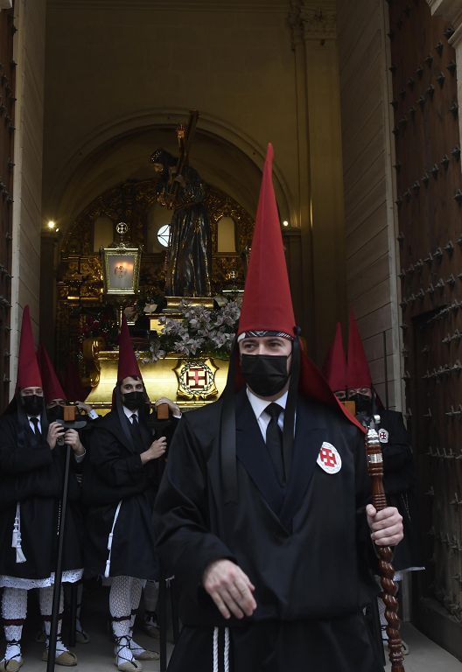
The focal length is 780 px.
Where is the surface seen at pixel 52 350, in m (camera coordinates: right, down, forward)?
(-3.23, 0.26, 14.19)

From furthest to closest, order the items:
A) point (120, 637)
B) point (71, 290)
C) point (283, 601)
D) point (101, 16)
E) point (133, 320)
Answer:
point (71, 290) → point (101, 16) → point (133, 320) → point (120, 637) → point (283, 601)

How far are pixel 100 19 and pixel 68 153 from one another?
2451 millimetres

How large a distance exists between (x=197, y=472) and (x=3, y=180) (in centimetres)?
474

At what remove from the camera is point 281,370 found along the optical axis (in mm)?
2525

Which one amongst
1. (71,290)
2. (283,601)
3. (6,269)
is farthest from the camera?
(71,290)

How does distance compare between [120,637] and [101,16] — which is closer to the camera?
[120,637]

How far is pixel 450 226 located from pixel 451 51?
126 cm

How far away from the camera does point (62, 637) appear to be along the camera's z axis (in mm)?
5621

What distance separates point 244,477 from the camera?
2.34 metres

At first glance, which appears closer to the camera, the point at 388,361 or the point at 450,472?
the point at 450,472

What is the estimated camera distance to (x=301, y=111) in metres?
13.8

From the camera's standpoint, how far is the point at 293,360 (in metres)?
2.59

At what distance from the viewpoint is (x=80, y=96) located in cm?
1380

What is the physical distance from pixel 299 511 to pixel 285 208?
12007mm

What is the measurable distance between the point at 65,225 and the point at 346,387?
10534mm

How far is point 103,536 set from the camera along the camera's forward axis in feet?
17.4

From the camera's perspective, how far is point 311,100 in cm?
1370

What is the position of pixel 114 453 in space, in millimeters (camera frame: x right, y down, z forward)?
(-807, 814, 5398)

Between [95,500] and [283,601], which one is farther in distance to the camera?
[95,500]

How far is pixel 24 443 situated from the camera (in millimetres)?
5219

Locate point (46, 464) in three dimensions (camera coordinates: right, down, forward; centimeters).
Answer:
(-119, 83, 506)

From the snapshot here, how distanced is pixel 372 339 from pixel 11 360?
3237mm
